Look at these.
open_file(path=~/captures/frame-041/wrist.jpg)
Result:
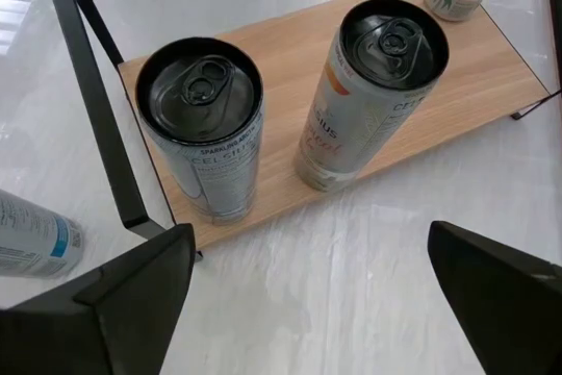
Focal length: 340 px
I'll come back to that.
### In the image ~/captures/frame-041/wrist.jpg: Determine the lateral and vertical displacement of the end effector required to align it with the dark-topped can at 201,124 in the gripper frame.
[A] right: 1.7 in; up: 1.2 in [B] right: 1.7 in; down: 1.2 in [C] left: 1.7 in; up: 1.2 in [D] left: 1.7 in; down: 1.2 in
C

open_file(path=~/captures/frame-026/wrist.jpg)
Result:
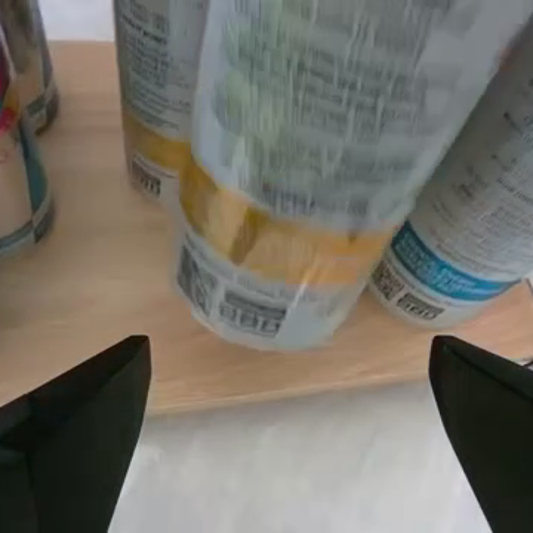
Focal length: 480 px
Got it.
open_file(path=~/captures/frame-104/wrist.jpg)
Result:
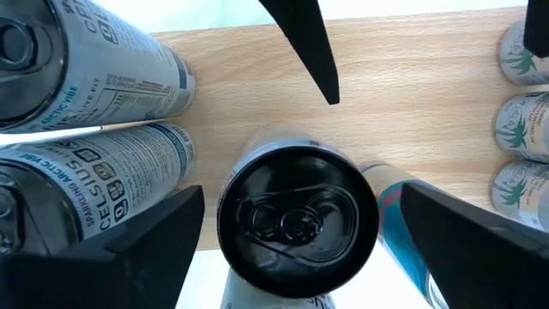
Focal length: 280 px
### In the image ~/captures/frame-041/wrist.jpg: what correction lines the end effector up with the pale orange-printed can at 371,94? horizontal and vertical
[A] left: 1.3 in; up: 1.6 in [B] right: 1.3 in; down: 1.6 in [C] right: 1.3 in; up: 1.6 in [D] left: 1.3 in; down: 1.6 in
C

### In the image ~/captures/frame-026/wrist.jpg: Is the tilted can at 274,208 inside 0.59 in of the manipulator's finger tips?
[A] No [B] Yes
A

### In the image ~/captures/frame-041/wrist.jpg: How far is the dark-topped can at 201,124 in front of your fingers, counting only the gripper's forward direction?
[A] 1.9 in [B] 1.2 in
A

